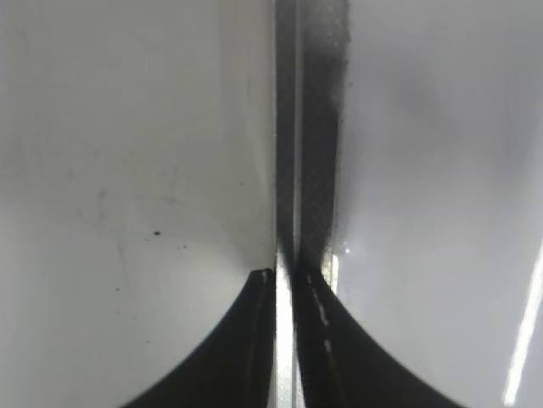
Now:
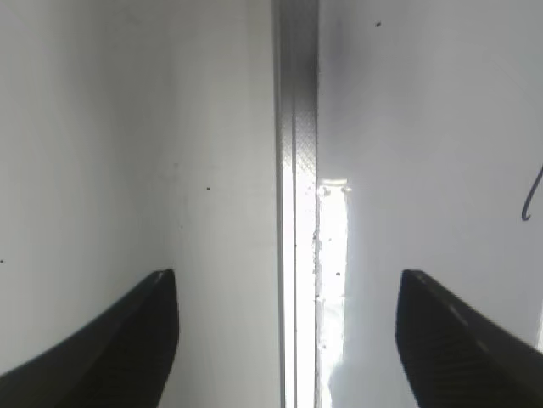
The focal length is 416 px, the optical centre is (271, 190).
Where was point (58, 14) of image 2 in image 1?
out of view
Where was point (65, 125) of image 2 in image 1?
out of view
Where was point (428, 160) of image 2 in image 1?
[527, 191]
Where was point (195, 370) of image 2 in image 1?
out of view
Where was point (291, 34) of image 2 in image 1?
out of view
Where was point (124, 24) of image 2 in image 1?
out of view
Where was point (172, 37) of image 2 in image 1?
out of view
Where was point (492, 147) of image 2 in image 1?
out of view
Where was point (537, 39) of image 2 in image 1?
out of view
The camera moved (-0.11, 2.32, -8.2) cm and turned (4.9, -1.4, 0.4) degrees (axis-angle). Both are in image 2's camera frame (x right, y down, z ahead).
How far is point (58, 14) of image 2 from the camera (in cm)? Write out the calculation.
In image 1: out of view, so can't triangulate
Depth by eye ≈ 17.6 cm
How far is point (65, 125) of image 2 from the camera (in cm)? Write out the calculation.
In image 1: out of view, so can't triangulate
Depth by eye ≈ 19.1 cm
